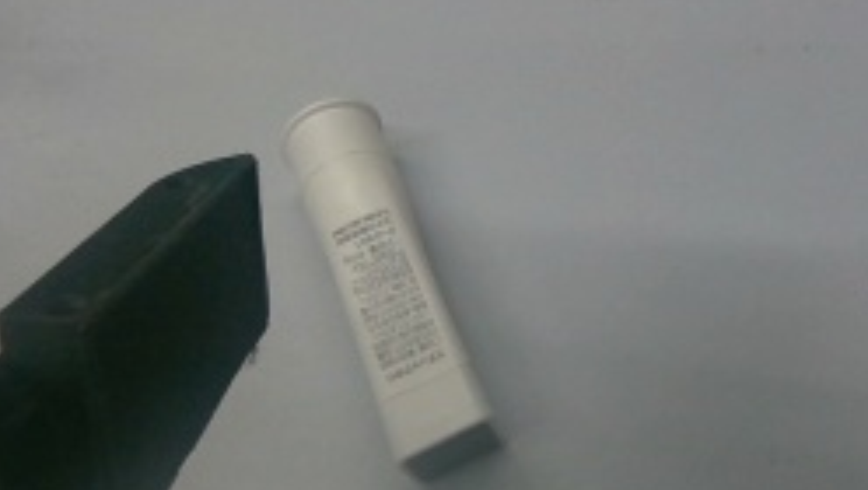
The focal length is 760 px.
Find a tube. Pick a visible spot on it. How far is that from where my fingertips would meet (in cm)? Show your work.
Where the fingertips would meet: at (562, 190), depth ≈ 11.2 cm
Tube: at (386, 295), depth ≈ 15.7 cm
Forward = object depth − fingertip depth = 15.7 − 11.2 = 4.5 cm
Right of the fingertips ≈ -3.3 cm
Down from the fingertips ≈ 2.4 cm
Straight-line distance = √(forward² + right² + down²) = √(4.5² + (-3.3)² + 2.4²) = 6.1 cm
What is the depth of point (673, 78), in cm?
20.8
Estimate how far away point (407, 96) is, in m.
0.221
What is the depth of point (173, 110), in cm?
23.5
